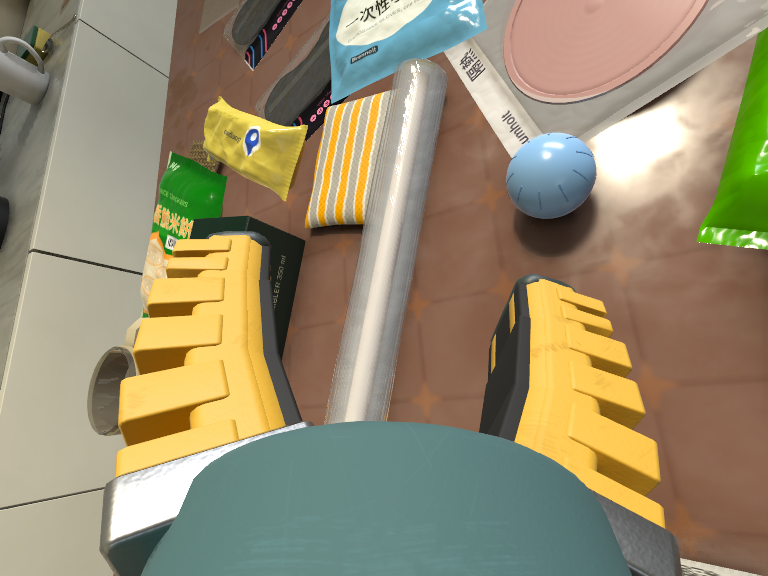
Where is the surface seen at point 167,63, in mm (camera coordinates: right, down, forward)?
(-536, -556, 950)

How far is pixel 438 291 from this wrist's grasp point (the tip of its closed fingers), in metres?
0.20

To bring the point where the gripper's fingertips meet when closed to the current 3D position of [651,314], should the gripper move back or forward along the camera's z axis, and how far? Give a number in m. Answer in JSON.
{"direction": "forward", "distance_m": 0.120}

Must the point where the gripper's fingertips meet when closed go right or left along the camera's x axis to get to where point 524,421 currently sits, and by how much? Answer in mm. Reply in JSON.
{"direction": "right", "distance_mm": 25}

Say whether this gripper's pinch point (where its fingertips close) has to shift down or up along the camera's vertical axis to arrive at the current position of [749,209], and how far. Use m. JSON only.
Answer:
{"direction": "up", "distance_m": 0.048}

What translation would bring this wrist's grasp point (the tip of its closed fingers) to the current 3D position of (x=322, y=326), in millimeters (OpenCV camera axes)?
(-62, 31, 260)

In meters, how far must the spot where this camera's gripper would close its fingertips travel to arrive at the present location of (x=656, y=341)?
0.20

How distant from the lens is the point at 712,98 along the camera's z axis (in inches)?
9.61

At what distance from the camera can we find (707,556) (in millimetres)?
204

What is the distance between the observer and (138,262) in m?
0.79

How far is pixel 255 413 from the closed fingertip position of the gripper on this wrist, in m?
0.06

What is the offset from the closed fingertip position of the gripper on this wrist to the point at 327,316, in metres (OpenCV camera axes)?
(-0.057, 0.021, 0.259)

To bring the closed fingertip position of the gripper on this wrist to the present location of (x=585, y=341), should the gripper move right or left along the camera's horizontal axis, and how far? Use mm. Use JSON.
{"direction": "right", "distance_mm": 47}

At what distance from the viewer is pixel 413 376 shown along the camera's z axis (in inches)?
12.41

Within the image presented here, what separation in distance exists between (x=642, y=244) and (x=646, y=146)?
0.07 metres

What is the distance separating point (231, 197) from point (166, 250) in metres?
0.10

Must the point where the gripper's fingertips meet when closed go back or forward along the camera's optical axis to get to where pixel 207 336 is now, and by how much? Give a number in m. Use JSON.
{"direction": "back", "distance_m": 0.044}

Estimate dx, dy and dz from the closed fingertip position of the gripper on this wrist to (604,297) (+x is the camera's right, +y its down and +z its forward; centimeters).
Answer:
(14.4, -0.1, 13.5)

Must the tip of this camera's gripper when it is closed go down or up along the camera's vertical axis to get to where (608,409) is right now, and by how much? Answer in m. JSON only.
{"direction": "down", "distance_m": 0.018}

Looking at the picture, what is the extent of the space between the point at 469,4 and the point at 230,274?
0.36 meters
